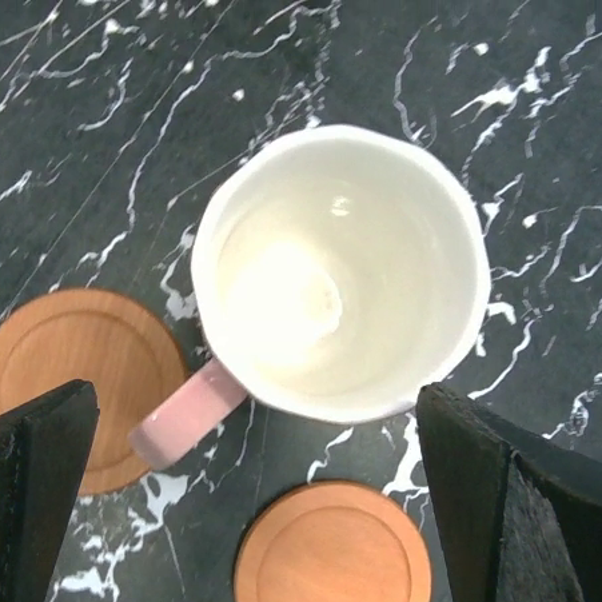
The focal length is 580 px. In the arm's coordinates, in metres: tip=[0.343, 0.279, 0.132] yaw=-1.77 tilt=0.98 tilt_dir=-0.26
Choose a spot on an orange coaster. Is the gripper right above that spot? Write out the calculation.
Orange coaster: pixel (334, 563)
Spot straight below the gripper: (251, 394)
Gap right in the image: about 0.042 m
Gap up in the image: about -0.077 m
Image right, in the arm's axes = (cos(yaw), sin(yaw)) = (cos(-1.77), sin(-1.77)) = (-0.198, -0.980)
Image up, in the arm's axes = (-sin(yaw), cos(yaw)) = (0.980, -0.198)
Move = gap right * image right + gap up * image up = 0.042 * (-0.198, -0.980) + (-0.077) * (0.980, -0.198) = (-0.084, -0.026) m
Goal = tip + move = (0.343, 0.279) + (-0.084, -0.026) = (0.259, 0.253) m
Length of the move = sqrt((-0.084)^2 + (-0.026)^2) = 0.088 m
Lined up (within 0.02 m)? 0.088 >= 0.02, so no
